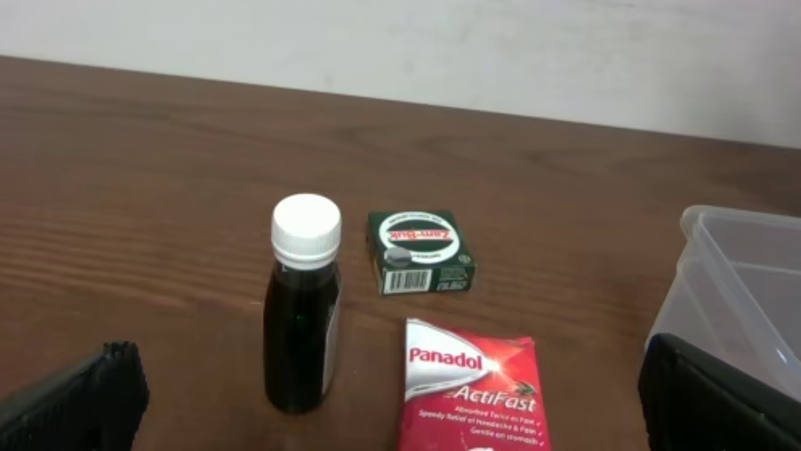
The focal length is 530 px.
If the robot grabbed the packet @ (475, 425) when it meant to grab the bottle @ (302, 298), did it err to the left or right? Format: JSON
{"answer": "right"}
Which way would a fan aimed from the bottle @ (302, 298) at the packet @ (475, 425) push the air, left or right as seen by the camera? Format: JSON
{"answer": "right"}
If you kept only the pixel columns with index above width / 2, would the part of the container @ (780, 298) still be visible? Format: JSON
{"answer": "yes"}
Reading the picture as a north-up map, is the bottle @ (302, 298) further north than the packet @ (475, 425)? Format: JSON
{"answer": "yes"}
